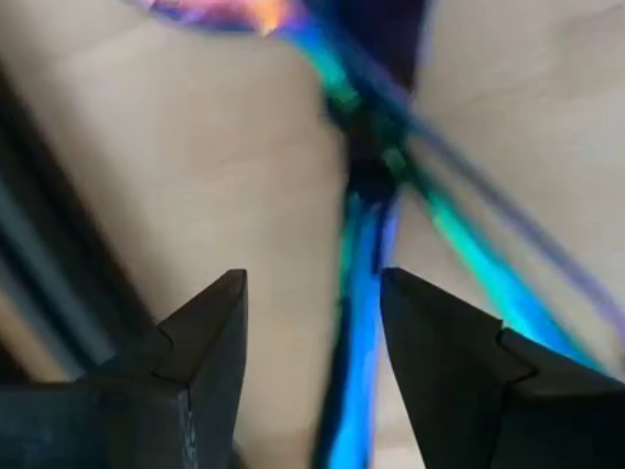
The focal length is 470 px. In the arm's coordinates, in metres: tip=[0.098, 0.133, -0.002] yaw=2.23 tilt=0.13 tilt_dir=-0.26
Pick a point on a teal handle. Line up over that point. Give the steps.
Teal handle: pixel (357, 310)
Going straight down, the gripper lands at: (318, 264)
Gap right in the picture: about 0.011 m
Gap up in the picture: about -0.014 m
Picture right, in the arm's axes = (cos(yaw), sin(yaw)) = (cos(2.23), sin(2.23)) = (-0.612, 0.790)
Picture up, in the arm's axes = (-sin(yaw), cos(yaw)) = (-0.790, -0.612)
Move = gap right * picture right + gap up * picture up = 0.011 * (-0.612, 0.790) + (-0.014) * (-0.790, -0.612) = (0.004, 0.017) m
Goal = tip + move = (0.098, 0.133) + (0.004, 0.017) = (0.102, 0.150) m
Length of the move = sqrt(0.004^2 + 0.017^2) = 0.017 m
Lined up to begin with (within 0.02 m)? 0.017 < 0.02, so yes
